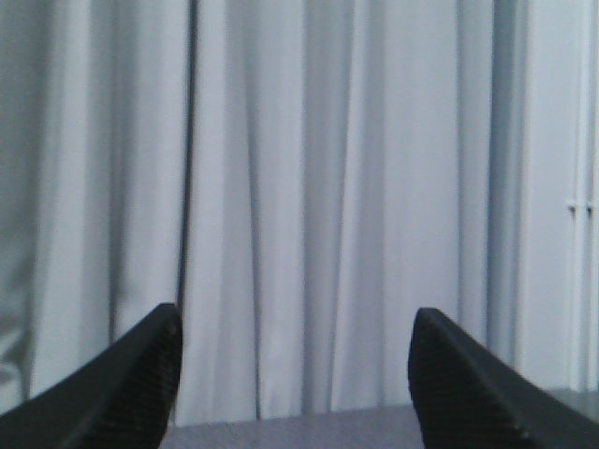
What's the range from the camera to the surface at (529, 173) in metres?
0.88 m
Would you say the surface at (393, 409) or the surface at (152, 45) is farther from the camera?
the surface at (393, 409)
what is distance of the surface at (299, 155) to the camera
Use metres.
0.69 m
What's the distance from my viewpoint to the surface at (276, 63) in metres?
0.70 m
